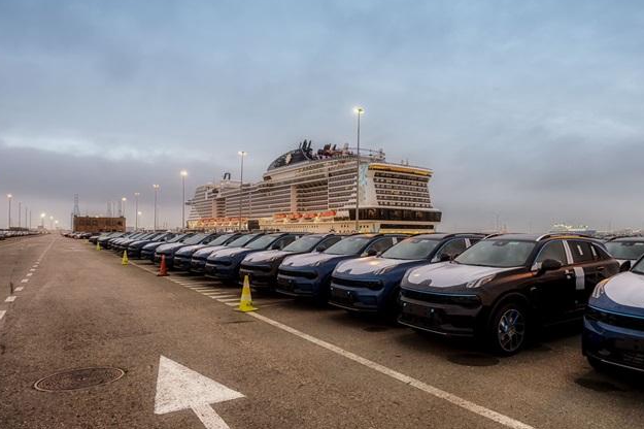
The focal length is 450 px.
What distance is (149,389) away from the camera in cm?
467

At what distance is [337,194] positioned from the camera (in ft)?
254

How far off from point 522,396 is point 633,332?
1212mm

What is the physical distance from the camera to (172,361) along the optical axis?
18.4 ft

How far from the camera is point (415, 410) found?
12.6 ft

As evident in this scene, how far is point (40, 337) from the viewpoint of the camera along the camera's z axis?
703cm

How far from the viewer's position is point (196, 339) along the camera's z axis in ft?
22.0

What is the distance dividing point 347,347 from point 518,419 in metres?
2.92

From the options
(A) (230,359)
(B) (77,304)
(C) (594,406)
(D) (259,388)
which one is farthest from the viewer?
(B) (77,304)

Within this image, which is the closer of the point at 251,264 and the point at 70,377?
the point at 70,377

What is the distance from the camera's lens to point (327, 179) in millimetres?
80350

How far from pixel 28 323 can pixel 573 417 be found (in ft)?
26.8

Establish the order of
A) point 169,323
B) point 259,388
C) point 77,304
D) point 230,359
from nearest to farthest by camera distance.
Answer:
point 259,388 < point 230,359 < point 169,323 < point 77,304

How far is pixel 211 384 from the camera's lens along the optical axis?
474cm

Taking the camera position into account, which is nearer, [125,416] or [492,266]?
[125,416]

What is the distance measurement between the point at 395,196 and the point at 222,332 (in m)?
72.1

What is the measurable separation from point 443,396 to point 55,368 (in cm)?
432

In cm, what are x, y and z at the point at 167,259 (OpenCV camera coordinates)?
(-584, 180, 1854)

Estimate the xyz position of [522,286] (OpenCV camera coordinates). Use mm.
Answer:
(2747, 983, 5739)

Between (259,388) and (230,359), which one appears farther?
(230,359)

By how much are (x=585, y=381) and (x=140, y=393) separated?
4566 millimetres

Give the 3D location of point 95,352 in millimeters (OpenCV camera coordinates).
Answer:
(-2827, 1776, 6175)

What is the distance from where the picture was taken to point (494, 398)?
13.3ft
